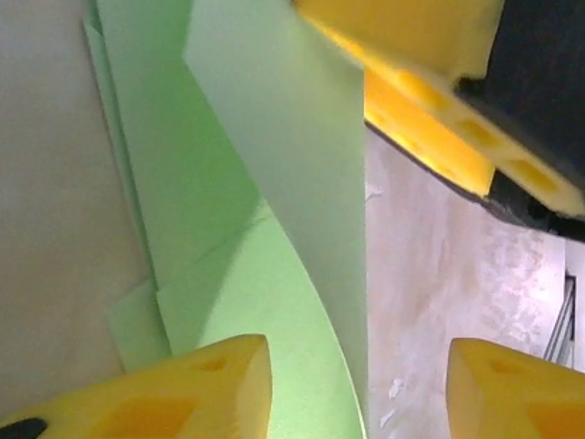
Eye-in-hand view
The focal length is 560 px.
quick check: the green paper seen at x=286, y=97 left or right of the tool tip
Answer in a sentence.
In this image, the green paper seen at x=286, y=97 sits on the gripper's left.

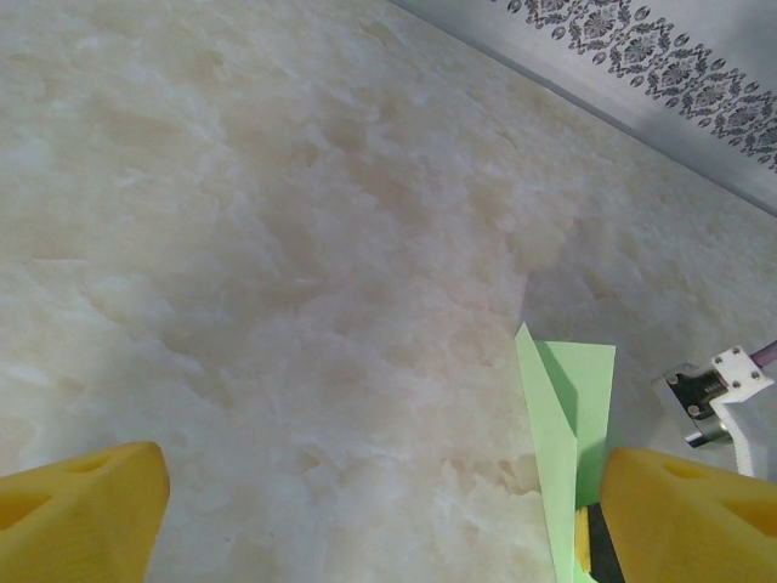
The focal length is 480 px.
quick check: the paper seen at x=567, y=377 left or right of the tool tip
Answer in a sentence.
In this image, the paper seen at x=567, y=377 sits on the gripper's right.

